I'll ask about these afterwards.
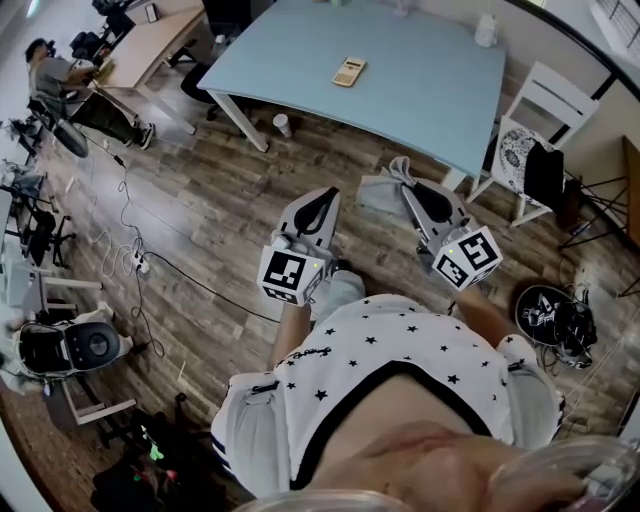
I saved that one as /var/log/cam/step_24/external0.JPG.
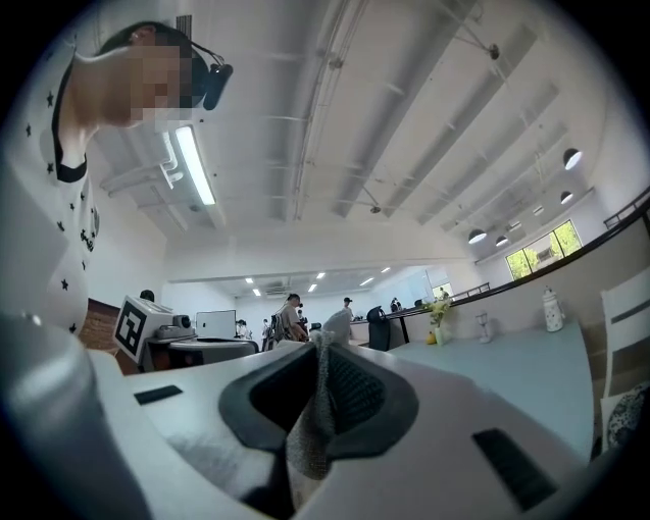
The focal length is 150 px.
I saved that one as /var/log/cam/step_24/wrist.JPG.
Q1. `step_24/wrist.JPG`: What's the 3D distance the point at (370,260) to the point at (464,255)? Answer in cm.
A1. 449 centimetres

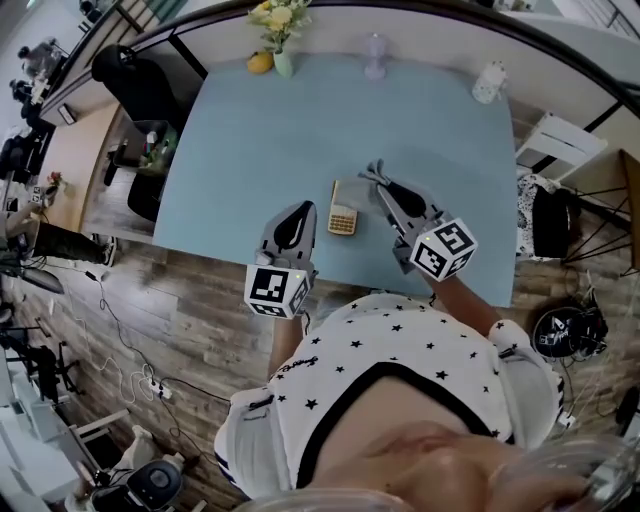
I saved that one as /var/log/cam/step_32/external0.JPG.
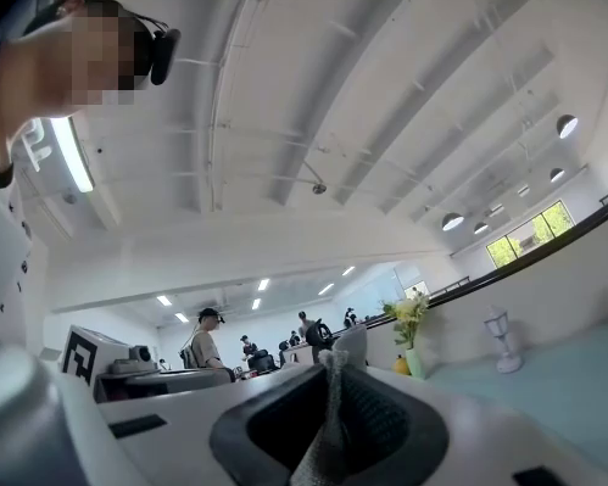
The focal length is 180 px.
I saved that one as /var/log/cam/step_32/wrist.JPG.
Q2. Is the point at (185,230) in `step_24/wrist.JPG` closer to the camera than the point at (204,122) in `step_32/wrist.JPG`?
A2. Nope

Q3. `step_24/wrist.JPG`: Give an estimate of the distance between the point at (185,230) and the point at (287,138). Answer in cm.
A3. 277 centimetres

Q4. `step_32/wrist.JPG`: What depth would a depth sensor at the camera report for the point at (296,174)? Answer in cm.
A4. 295 centimetres

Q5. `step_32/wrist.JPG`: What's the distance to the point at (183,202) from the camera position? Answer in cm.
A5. 276 centimetres

